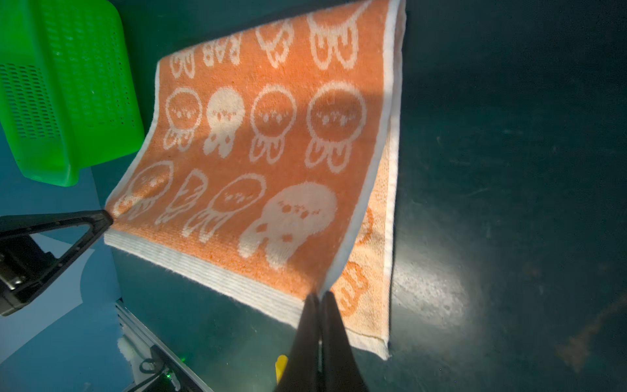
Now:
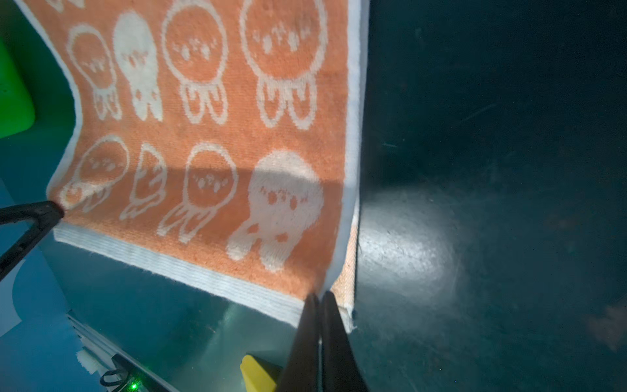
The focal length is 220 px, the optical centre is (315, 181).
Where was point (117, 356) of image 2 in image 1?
[154, 346]
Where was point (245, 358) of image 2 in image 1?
[280, 357]
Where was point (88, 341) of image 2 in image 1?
[129, 330]
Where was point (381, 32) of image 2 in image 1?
[414, 134]
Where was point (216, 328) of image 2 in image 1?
[257, 328]
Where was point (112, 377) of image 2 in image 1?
[149, 365]
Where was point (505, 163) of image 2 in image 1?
[495, 226]
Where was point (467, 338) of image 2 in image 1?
[469, 354]
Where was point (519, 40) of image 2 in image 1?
[502, 154]
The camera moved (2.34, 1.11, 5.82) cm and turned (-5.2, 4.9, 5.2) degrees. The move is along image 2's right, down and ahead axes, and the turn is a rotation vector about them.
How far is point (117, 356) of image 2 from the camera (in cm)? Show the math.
Match in image 1: (154, 346)
Lens distortion: small, but non-square pixels can throw off triangulation
Estimated depth ≈ 46.0 cm
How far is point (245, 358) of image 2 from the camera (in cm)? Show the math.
Match in image 1: (280, 357)
Lens distortion: small, but non-square pixels can throw off triangulation
Estimated depth ≈ 23.5 cm
